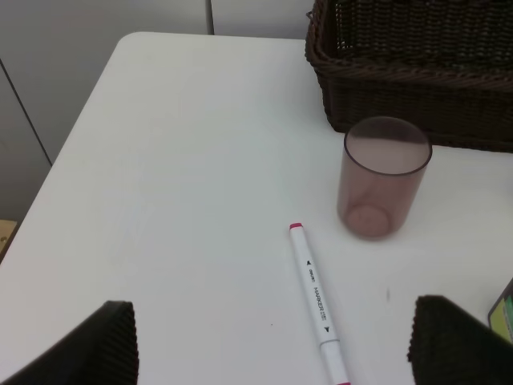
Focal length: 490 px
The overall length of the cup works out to 101 millimeters.
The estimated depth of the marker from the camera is 361 millimeters.
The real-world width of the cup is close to 58 millimeters.
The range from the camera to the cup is 340 millimeters.
